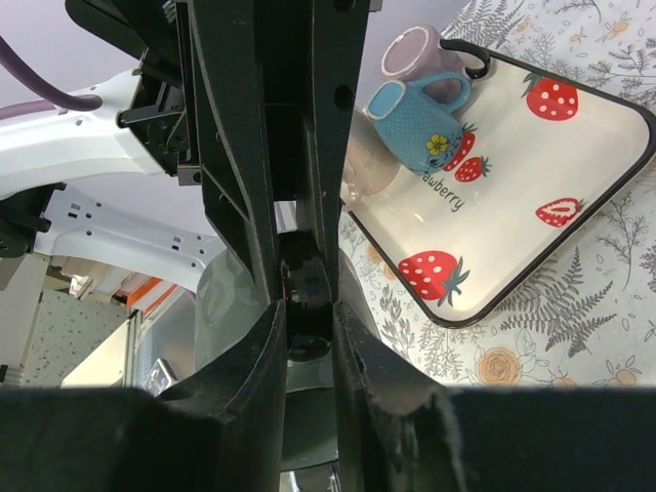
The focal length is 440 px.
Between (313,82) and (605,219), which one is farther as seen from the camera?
(605,219)

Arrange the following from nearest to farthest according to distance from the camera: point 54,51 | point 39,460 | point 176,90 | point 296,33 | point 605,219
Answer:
point 39,460 → point 296,33 → point 176,90 → point 605,219 → point 54,51

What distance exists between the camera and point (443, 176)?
21.09 inches

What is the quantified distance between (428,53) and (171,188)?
499 millimetres

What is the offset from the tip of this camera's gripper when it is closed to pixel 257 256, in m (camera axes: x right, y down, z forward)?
(-0.019, -0.016, 0.010)

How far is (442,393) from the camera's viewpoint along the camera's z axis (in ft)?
0.109

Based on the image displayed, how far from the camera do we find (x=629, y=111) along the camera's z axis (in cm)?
40.2

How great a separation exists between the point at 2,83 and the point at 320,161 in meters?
0.644

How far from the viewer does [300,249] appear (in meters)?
0.159

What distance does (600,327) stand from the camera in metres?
0.362

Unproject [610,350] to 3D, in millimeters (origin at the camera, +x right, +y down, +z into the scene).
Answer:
(220, 81, 350)

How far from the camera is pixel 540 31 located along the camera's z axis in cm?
52.4

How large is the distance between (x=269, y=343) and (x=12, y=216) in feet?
1.300

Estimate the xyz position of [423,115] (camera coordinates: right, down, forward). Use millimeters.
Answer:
(106, -145, 497)

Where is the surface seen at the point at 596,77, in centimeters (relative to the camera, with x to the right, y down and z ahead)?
(26.8, -16.9, 45.1)

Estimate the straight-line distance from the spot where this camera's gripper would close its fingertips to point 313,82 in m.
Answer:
0.079

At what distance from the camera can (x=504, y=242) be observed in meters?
0.445

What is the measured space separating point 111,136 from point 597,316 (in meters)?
0.395

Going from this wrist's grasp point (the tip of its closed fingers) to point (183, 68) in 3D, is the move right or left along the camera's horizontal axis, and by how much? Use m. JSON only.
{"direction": "left", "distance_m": 0.053}

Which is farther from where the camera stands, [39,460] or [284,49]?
[284,49]

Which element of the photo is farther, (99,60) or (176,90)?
(99,60)

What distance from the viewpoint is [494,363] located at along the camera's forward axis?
409mm

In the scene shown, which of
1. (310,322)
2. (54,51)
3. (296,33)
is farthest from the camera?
(54,51)

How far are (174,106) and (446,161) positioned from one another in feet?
1.155

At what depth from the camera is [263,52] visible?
16.8 cm

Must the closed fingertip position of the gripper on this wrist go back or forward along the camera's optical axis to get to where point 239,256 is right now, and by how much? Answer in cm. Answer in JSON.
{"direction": "forward", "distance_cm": 3.3}

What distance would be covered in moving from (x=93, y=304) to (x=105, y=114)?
2489mm
